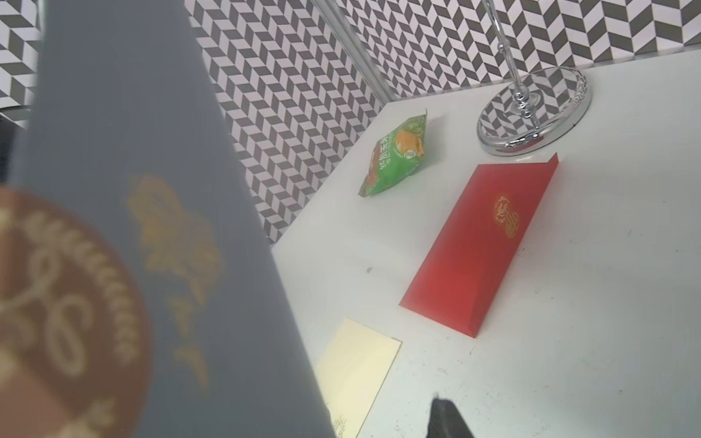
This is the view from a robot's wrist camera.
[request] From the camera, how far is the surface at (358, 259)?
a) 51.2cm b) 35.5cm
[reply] a)
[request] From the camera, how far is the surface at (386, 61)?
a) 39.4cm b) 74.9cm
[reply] b)
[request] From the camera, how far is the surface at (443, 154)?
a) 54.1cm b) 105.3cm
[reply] a)
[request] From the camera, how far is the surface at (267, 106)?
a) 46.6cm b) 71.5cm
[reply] b)
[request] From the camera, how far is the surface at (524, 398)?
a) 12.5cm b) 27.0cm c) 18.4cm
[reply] b)
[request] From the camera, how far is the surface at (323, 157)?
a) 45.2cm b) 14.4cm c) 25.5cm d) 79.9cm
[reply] d)
